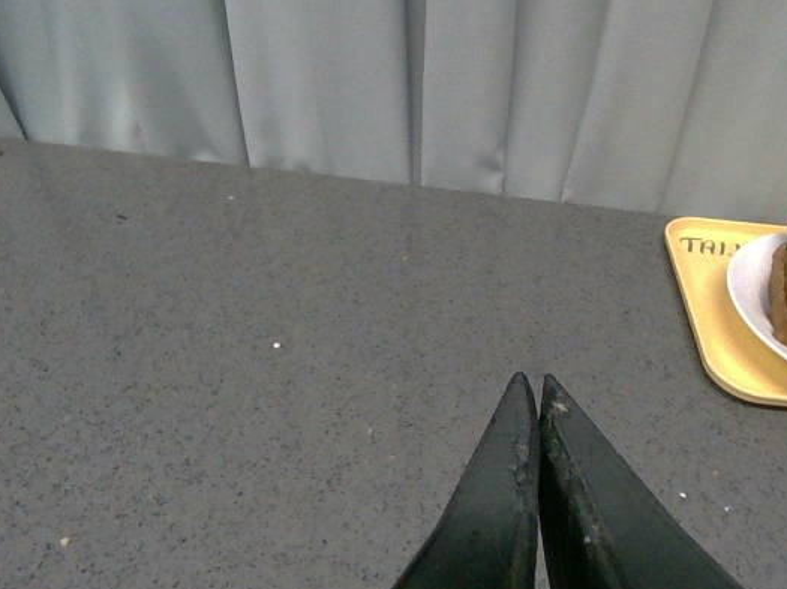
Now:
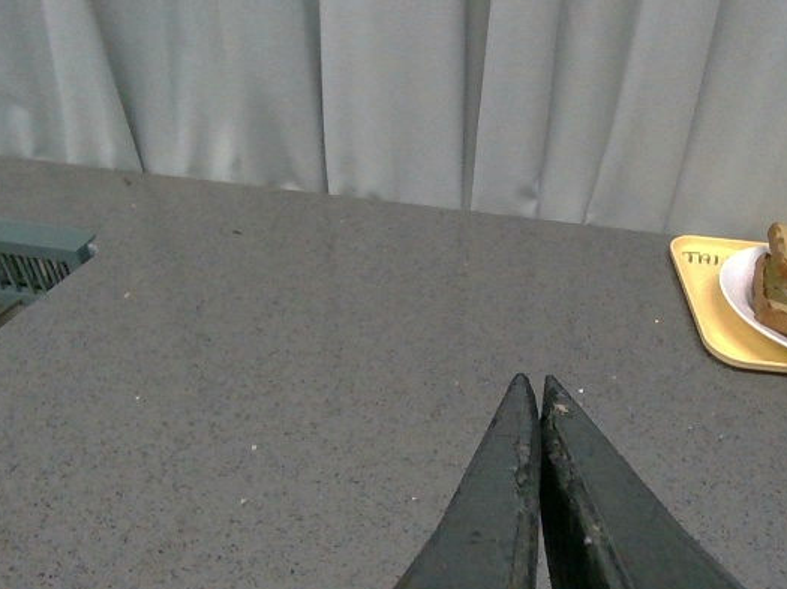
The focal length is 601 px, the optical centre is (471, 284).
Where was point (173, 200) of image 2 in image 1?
[53, 174]
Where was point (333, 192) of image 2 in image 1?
[254, 163]
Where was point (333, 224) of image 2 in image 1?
[247, 204]
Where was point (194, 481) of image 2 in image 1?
out of view
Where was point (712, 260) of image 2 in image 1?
[718, 248]
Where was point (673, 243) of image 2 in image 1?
[669, 227]
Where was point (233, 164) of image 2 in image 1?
[131, 130]
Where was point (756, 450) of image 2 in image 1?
[775, 532]
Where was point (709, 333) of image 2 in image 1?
[713, 352]
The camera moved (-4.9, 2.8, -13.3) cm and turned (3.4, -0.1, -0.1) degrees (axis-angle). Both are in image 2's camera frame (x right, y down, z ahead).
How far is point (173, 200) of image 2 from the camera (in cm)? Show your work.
Match in image 1: (53, 174)
Lens distortion: small
With the camera's turn undone = (53, 174) rotated by (-3.4, 0.1, 0.1) degrees = (58, 210)
Parallax in x = 58 − 173 = -115 px
Pixels from centre = 58 − 471 = -413 px
Depth = (focal length × move right − pixels from centre × move ahead) ÷ parallax = (601 × (-4.9) − (-413) × (-13.3)) ÷ (-115) = (-2944.9 − 5492.9) ÷ (-115) = -8437.8 ÷ (-115) = 73.4 cm
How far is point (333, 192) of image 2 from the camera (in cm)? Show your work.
Match in image 1: (254, 163)
Lens distortion: small
With the camera's turn undone = (254, 163) rotated by (-3.4, 0.1, 0.1) degrees = (258, 199)
Parallax in x = 258 − 333 = -75 px
Pixels from centre = 258 − 471 = -213 px
Depth = (focal length × move right − pixels from centre × move ahead) ÷ parallax = (601 × (-4.9) − (-213) × (-13.3)) ÷ (-75) = (-2944.9 − 2832.9) ÷ (-75) = -5777.8 ÷ (-75) = 77.0 cm
